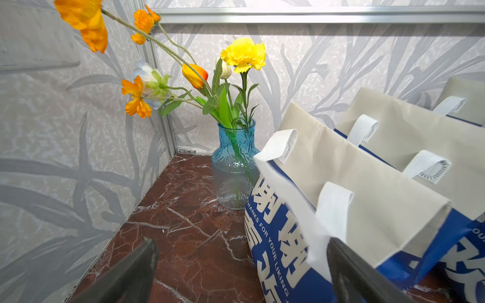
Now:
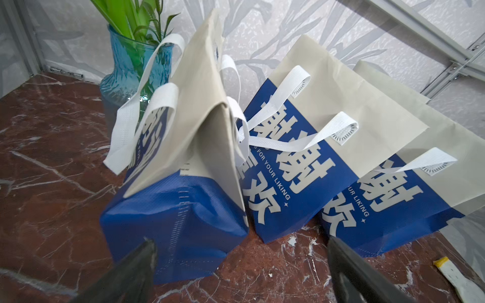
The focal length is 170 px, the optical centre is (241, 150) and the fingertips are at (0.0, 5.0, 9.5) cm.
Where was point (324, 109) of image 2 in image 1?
[403, 149]
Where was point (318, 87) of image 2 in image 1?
[389, 129]
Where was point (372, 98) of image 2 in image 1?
[459, 132]
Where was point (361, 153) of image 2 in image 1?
[464, 191]
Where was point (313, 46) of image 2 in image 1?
[374, 95]
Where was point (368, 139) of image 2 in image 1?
[468, 173]
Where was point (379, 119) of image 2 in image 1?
[476, 152]
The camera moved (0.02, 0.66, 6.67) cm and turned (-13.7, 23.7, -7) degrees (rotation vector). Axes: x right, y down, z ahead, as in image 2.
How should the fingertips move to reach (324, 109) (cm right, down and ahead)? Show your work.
Same point in image 1: (403, 149)
Lens distortion: small
With the camera's turn undone = (403, 149) rotated by (13.7, -23.7, 7) degrees = (305, 124)
Disparity in x = 305 - 324 = -19 px
Pixels from centre = 305 - 241 = 64 px
Depth = (focal length × move right - pixels from centre × move ahead) / disparity = (170 × 0.02 - 64 × 6.67) / (-19) = (3.4 - 426.88) / (-19) = -423.48 / (-19) = 22.3 cm
Right of the camera ≈ 10.9 cm
Down from the camera ≈ -5.1 cm
From the fingertips = (right, down, depth) - fingertips = (10.9, -5.1, 22.3) - (0.0, 5.0, 9.5) = (10.9, -10.1, 12.8) cm
Between the fingers? no
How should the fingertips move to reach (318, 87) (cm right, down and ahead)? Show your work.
Same point in image 1: (389, 129)
Lens distortion: small, but non-square pixels can throw off triangulation
Depth ≈ 23.4 cm
Right of the camera ≈ 10.6 cm
Down from the camera ≈ -8.2 cm
From the fingertips = (right, down, depth) - fingertips = (10.6, -8.2, 23.4) - (0.0, 5.0, 9.5) = (10.6, -13.2, 13.9) cm
Between the fingers? no
